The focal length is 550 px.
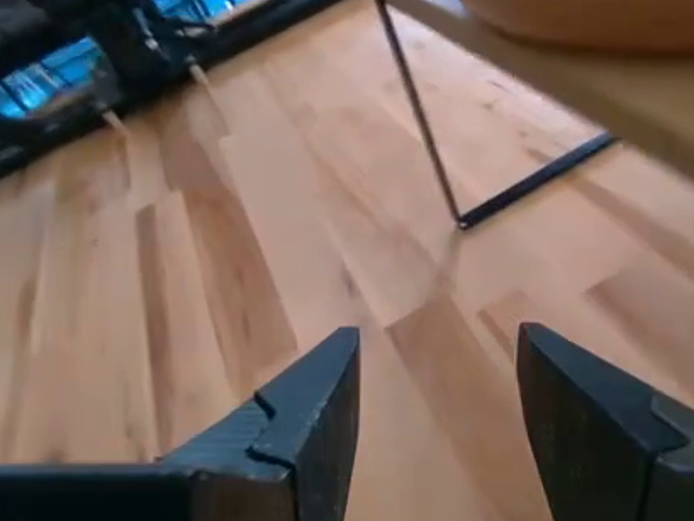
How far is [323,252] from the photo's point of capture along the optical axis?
355mm

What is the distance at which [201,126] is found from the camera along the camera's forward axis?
55.0 centimetres

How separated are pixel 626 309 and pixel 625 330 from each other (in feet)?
0.037

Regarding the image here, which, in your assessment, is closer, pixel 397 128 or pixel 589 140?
pixel 589 140

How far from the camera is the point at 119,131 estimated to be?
2.021 ft

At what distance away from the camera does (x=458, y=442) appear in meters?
0.237

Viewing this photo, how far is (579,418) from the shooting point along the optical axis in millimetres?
75

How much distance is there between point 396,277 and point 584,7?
21.0 cm

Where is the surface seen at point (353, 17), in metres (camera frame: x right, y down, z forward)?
(0.008, -0.269, 0.604)

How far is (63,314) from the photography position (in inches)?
16.30

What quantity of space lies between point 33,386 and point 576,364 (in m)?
0.379

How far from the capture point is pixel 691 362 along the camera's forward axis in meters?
0.220

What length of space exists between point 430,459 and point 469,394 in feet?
0.112

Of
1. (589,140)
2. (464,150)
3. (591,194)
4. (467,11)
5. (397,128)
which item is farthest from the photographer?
(397,128)

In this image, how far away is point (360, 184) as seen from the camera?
0.390 meters

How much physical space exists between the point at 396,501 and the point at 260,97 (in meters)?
0.425

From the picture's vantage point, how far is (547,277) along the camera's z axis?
27.7cm

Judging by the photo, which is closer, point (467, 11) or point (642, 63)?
point (642, 63)

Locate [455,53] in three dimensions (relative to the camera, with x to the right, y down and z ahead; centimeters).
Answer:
(9.5, -18.0, 46.9)

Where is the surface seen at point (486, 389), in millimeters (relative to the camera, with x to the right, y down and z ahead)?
(64, 59, 248)

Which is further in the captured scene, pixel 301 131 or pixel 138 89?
pixel 138 89

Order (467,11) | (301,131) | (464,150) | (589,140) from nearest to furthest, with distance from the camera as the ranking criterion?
(467,11) → (589,140) → (464,150) → (301,131)

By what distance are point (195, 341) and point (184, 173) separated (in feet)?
0.674
